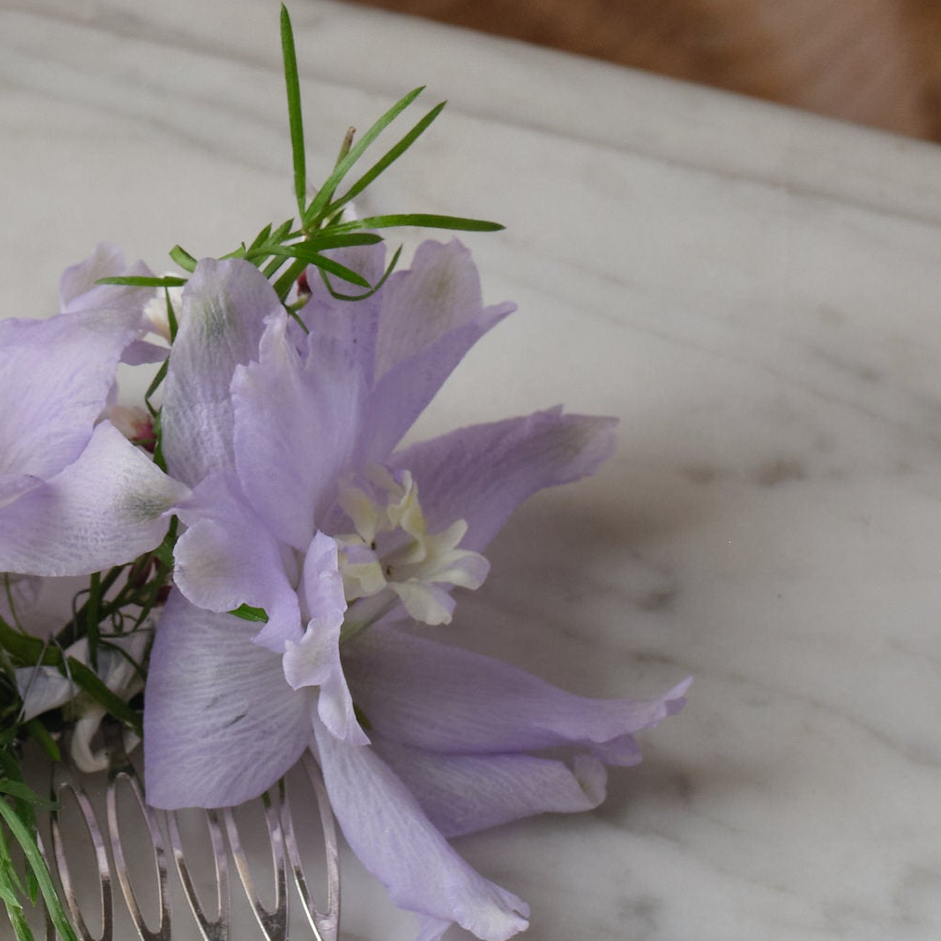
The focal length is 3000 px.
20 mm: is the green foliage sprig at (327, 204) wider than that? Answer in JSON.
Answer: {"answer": true}
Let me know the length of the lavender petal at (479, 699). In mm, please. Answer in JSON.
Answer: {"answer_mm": 29}
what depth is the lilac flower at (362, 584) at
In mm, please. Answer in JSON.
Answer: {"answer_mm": 255}
